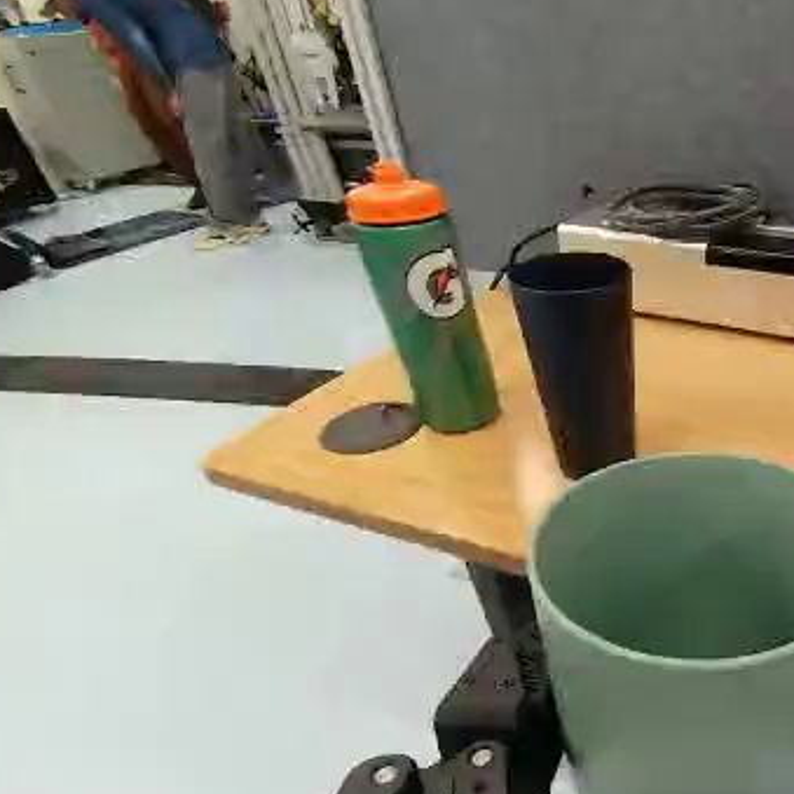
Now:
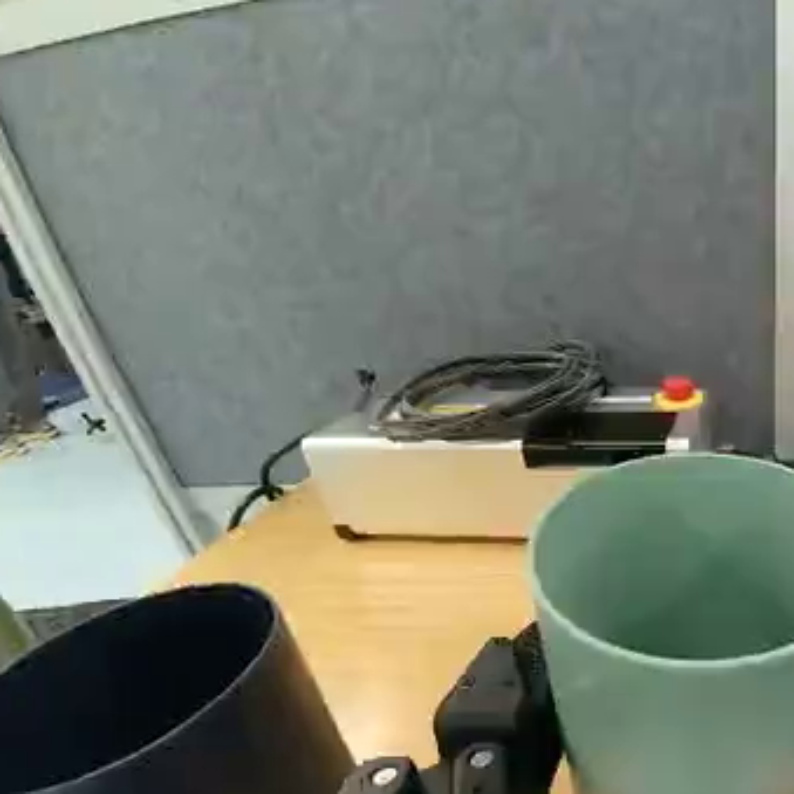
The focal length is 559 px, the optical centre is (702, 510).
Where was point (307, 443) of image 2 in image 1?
[561, 228]
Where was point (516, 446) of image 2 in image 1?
[701, 247]
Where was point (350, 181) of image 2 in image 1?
[605, 28]
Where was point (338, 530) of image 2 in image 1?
hidden
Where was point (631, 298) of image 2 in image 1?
out of view
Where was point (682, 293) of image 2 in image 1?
out of view
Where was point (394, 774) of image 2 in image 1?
on the gripper
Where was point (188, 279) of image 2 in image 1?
[472, 96]
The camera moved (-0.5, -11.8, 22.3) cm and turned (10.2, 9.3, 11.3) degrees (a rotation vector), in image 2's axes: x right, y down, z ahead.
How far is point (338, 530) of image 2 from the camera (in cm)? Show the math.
Match in image 1: hidden, so can't triangulate
Depth by eye ~ 50.0 cm
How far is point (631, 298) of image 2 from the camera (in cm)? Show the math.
Match in image 1: out of view, so can't triangulate
Depth by eye ~ 57.5 cm
